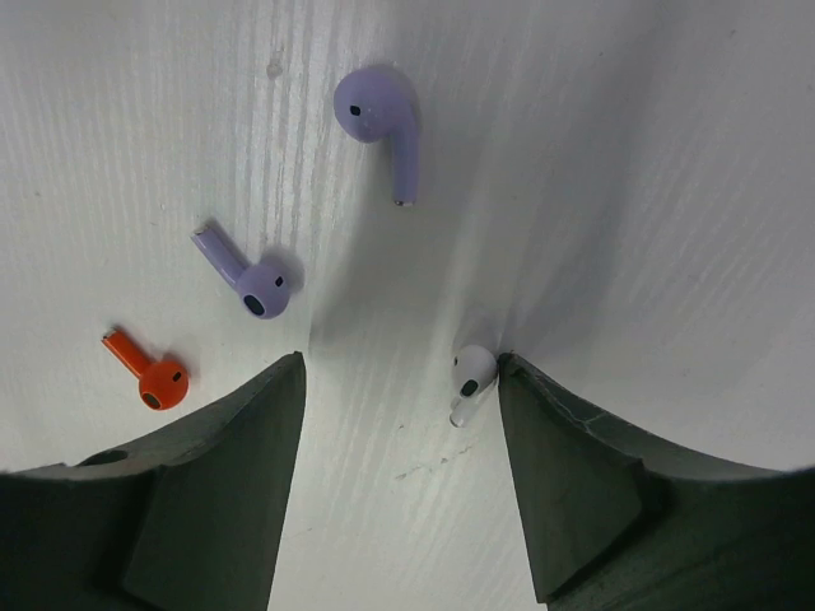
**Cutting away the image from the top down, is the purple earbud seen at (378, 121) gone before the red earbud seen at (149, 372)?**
Yes

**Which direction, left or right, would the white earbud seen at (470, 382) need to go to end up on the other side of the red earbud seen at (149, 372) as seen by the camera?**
Left

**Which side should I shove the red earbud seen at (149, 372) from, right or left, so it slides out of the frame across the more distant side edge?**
Left

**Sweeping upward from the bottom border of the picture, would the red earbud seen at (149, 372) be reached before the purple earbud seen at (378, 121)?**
Yes

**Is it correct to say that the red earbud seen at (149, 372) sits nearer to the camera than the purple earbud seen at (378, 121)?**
No

